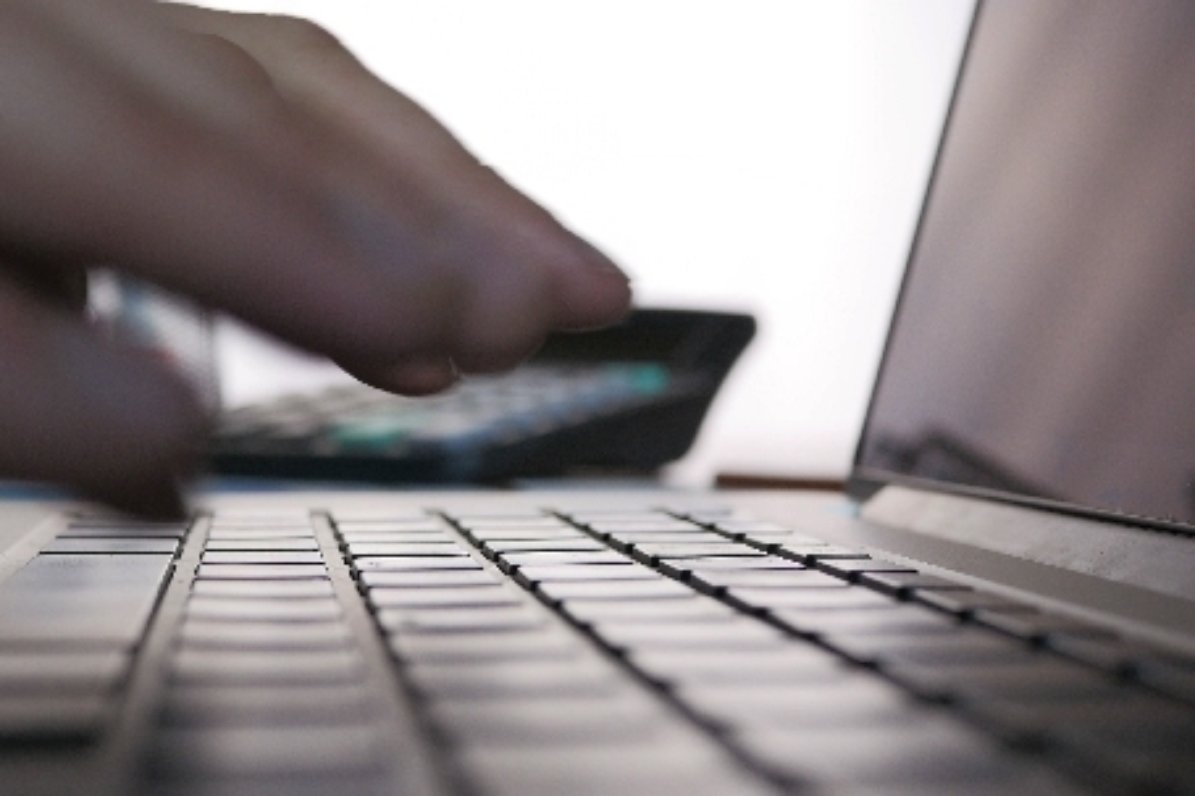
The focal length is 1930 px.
**Question:** Guess how far the keyboard key located at (605, 776) is from the lens. Round it.
**Answer:** approximately 4 inches

**Question:** Can you tell how far the spacebar is from the camera? Round it.
**Answer:** approximately 6 inches

**Question:** Which is farther away in this picture, the spot at (1180, 308) or the spot at (1015, 405)?
**Answer:** the spot at (1015, 405)

